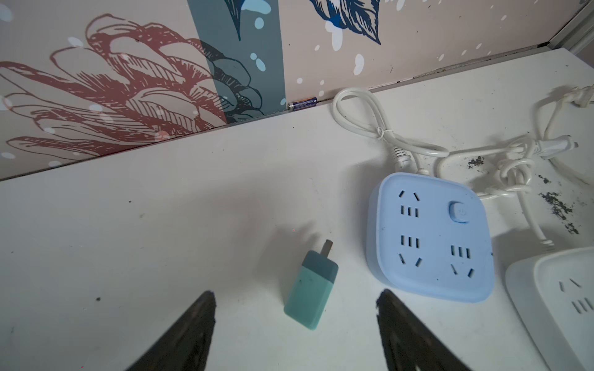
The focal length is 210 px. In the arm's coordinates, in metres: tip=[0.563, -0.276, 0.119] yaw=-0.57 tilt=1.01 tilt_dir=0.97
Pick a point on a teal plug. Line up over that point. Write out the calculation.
Teal plug: at (311, 289)
Spot straight below the gripper: (289, 306)
Offset right in the image ~ 0.016 m
Offset up in the image ~ 0.009 m
Image right, in the arm's axes = (cos(yaw), sin(yaw)) = (cos(-0.57), sin(-0.57)) = (0.842, -0.540)
Image up, in the arm's axes = (-sin(yaw), cos(yaw)) = (0.540, 0.842)
Move = offset right * image right + offset up * image up = 0.016 * (0.842, -0.540) + 0.009 * (0.540, 0.842) = (0.018, -0.001) m
Goal = tip + move = (0.563, -0.276) + (0.018, -0.001) = (0.581, -0.277) m
Distance to move = sqrt(0.018**2 + (-0.001)**2) = 0.018 m
Lined up before moving (within 0.02 m)? 0.018 < 0.02, so yes
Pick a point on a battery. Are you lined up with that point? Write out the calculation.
Battery: at (302, 104)
Spot straight below the gripper: (289, 306)
Offset right in the image ~ 0.019 m
Offset up in the image ~ 0.245 m
Image right, in the arm's axes = (cos(yaw), sin(yaw)) = (cos(-0.57), sin(-0.57)) = (0.842, -0.540)
Image up, in the arm's axes = (-sin(yaw), cos(yaw)) = (0.540, 0.842)
Move = offset right * image right + offset up * image up = 0.019 * (0.842, -0.540) + 0.245 * (0.540, 0.842) = (0.148, 0.196) m
Goal = tip + move = (0.563, -0.276) + (0.148, 0.196) = (0.711, -0.080) m
Distance to move = sqrt(0.148**2 + 0.196**2) = 0.246 m
Lined up (within 0.02 m)? 0.246 >= 0.02, so no
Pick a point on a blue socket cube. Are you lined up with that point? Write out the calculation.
Blue socket cube: at (431, 237)
Spot straight below the gripper: (289, 306)
Offset right in the image ~ 0.120 m
Offset up in the image ~ 0.046 m
Image right, in the arm's axes = (cos(yaw), sin(yaw)) = (cos(-0.57), sin(-0.57)) = (0.842, -0.540)
Image up, in the arm's axes = (-sin(yaw), cos(yaw)) = (0.540, 0.842)
Move = offset right * image right + offset up * image up = 0.120 * (0.842, -0.540) + 0.046 * (0.540, 0.842) = (0.126, -0.026) m
Goal = tip + move = (0.563, -0.276) + (0.126, -0.026) = (0.689, -0.302) m
Distance to move = sqrt(0.126**2 + (-0.026)**2) = 0.129 m
Lined up (within 0.02 m)? 0.129 >= 0.02, so no
